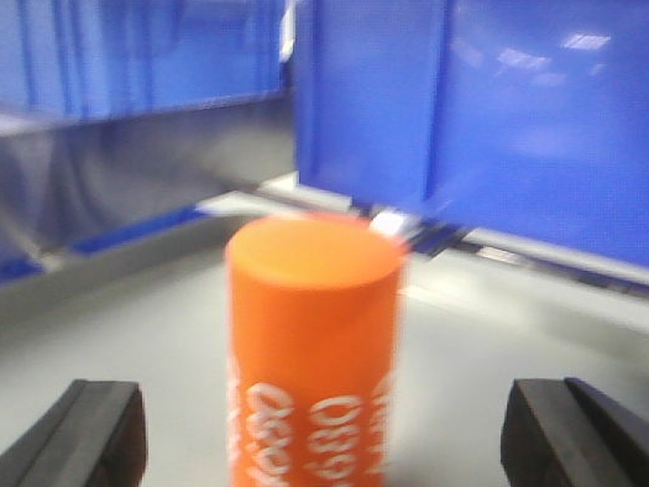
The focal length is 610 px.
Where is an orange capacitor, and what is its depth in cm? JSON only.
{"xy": [313, 378], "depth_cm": 14.8}
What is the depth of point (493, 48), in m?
0.375
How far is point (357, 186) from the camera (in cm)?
46.6
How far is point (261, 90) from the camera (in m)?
0.799
